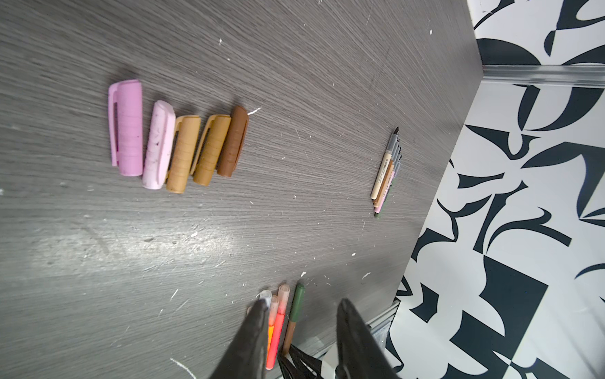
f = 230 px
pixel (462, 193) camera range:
72 centimeters
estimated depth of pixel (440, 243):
75 centimeters
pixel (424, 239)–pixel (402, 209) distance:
30 centimeters
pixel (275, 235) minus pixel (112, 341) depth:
9 centimeters
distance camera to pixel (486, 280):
67 centimeters
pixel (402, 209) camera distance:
56 centimeters
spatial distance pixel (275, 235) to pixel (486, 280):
70 centimeters
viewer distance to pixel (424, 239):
78 centimeters
